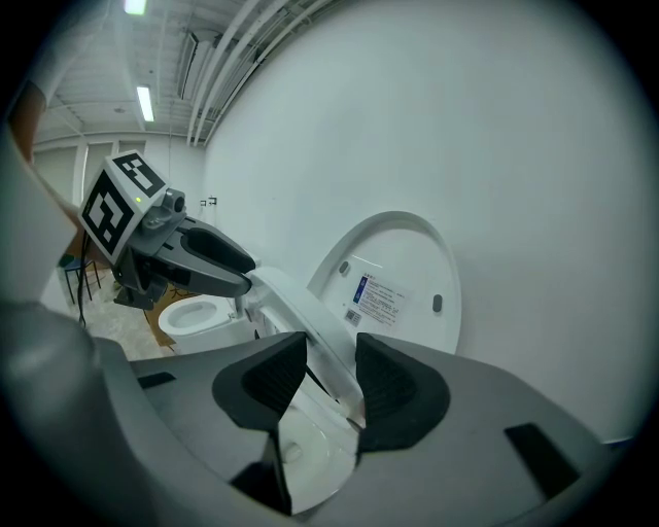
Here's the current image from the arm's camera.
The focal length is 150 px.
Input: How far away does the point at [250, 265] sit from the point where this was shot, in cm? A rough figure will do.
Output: approx. 20 centimetres
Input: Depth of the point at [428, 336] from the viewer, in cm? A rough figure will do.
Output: approx. 31 centimetres
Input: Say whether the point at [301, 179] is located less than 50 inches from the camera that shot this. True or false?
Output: true
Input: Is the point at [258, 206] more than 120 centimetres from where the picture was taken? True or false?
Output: false
